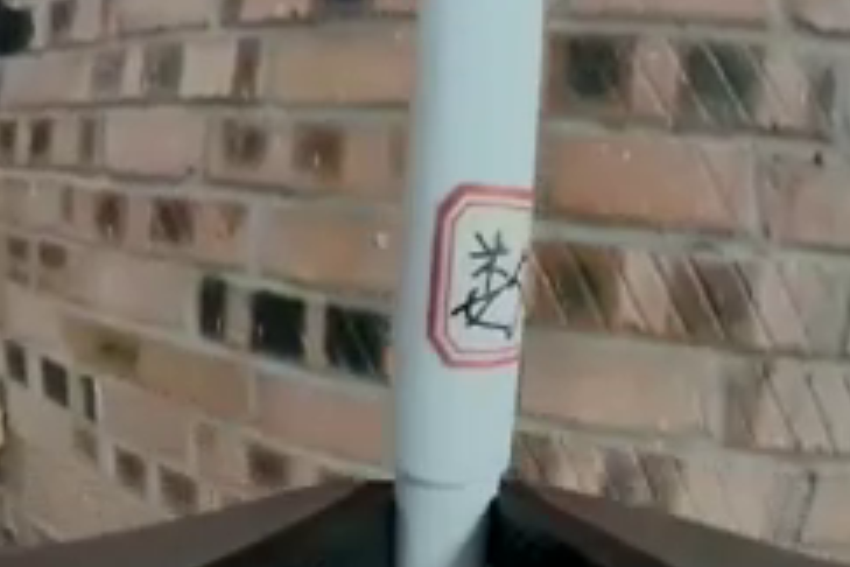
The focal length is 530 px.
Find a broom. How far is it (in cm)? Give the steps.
Location: (473, 96)
Edge pixels: (396, 367), (518, 383)
Apparent size = sqrt((518 - 396)^2 + (383 - 367)^2) = 123 px
Actual size ≈ 2.3 cm
Depth = focal length * actual size / apparent size = 530 * 2.3 / 123 = 9.9 cm
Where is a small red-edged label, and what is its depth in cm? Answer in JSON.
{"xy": [480, 278], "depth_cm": 9.3}
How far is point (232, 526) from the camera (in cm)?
7.8
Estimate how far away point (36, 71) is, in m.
0.436
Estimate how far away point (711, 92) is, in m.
0.261
